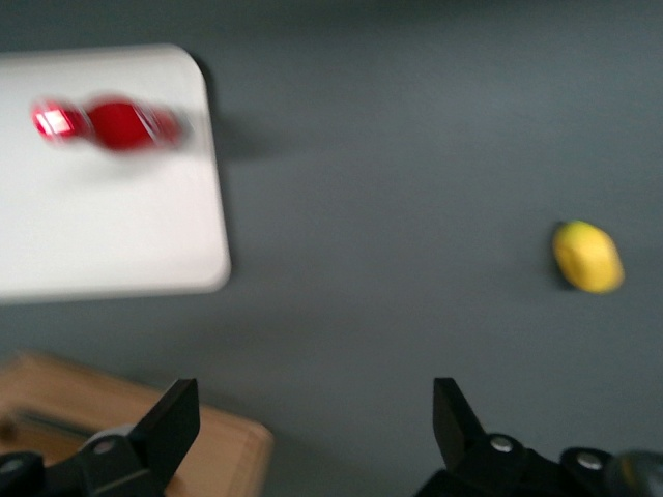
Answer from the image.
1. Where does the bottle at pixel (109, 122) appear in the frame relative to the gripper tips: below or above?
Above.
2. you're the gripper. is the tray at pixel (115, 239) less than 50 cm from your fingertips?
Yep.
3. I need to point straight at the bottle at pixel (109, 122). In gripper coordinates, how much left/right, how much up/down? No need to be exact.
0.17 m to the left, 0.13 m up.
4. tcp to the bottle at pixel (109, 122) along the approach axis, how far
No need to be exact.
0.18 m.
